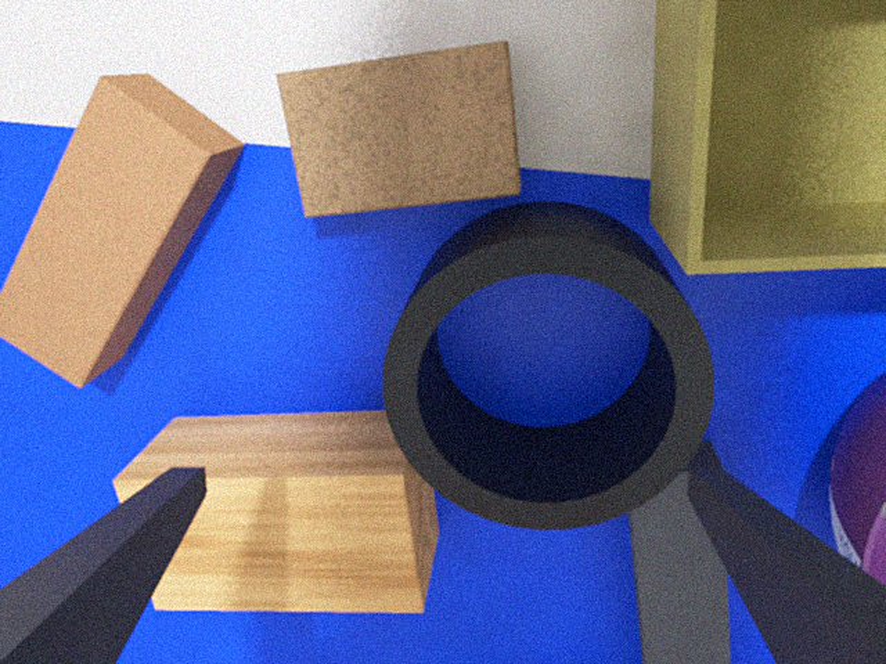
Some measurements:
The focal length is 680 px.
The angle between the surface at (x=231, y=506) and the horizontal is 0 deg.
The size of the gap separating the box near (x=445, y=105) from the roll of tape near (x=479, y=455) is 7 mm.
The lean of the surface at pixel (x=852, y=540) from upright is 3 deg.
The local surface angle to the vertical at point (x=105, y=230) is 90 deg.
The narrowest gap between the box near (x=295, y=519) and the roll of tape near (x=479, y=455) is 6 mm.
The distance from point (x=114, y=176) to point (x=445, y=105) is 105 mm.
